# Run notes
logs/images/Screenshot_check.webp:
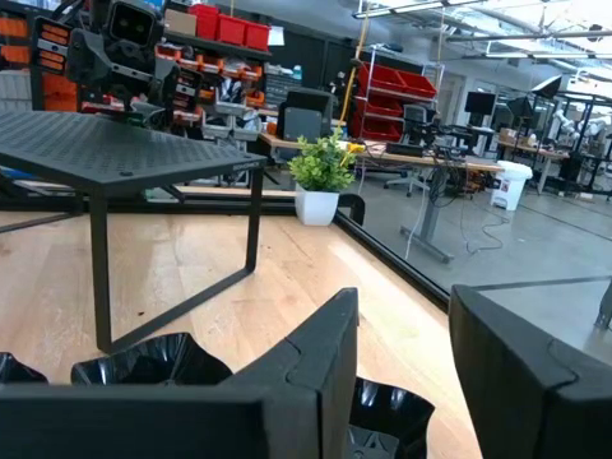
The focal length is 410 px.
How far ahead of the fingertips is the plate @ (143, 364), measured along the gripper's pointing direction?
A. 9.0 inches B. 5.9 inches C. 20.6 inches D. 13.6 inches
B. 5.9 inches
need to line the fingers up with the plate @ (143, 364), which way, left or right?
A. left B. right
A. left
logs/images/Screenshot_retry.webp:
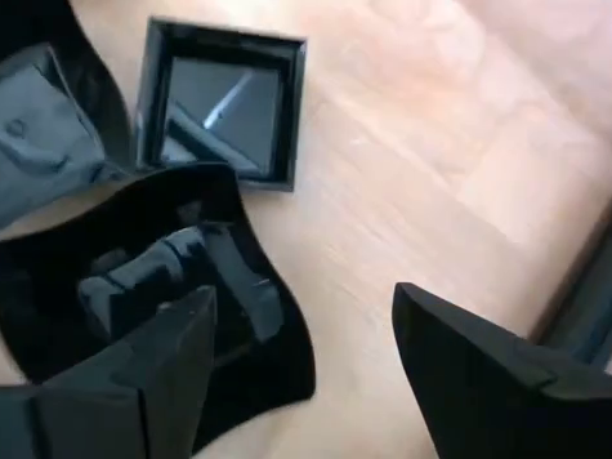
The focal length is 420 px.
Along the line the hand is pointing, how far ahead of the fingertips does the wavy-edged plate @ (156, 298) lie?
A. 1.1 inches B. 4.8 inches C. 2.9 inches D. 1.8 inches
D. 1.8 inches
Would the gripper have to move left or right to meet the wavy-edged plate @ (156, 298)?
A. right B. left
B. left
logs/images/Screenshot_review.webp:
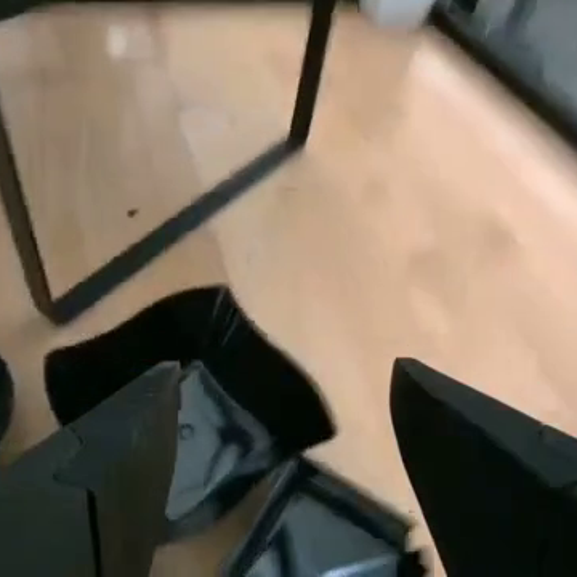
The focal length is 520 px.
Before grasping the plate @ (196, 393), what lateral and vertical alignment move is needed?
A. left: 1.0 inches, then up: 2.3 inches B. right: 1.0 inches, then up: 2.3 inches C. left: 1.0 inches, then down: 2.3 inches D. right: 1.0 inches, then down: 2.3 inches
C. left: 1.0 inches, then down: 2.3 inches
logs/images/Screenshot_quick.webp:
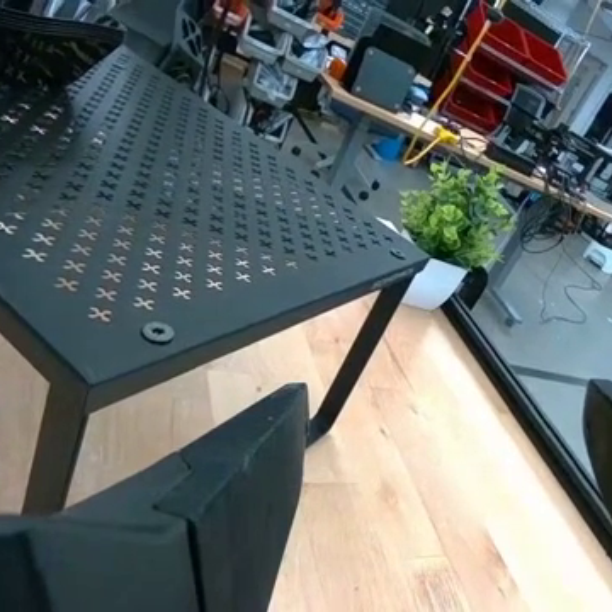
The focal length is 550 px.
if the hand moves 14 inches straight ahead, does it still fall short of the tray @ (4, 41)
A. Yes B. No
B. No
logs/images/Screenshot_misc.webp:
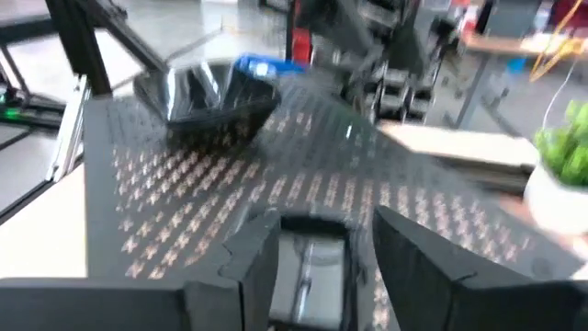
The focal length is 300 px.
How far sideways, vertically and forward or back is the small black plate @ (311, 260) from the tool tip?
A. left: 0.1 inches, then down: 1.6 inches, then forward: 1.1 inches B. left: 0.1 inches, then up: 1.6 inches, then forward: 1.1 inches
A. left: 0.1 inches, then down: 1.6 inches, then forward: 1.1 inches
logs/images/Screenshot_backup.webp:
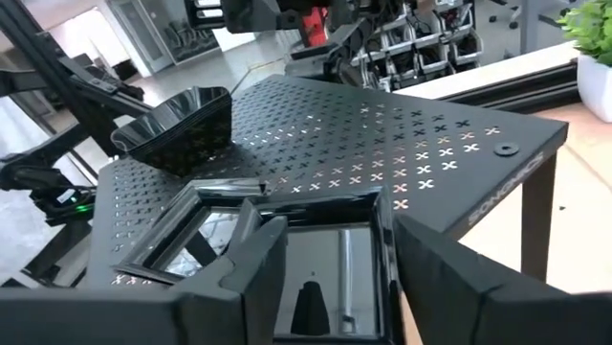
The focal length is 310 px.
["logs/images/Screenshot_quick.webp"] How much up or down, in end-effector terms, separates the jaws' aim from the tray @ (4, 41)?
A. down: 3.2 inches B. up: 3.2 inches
B. up: 3.2 inches
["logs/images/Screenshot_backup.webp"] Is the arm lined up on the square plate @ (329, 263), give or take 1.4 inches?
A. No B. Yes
B. Yes
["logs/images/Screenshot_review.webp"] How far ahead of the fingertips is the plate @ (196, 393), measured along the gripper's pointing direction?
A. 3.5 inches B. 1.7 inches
A. 3.5 inches
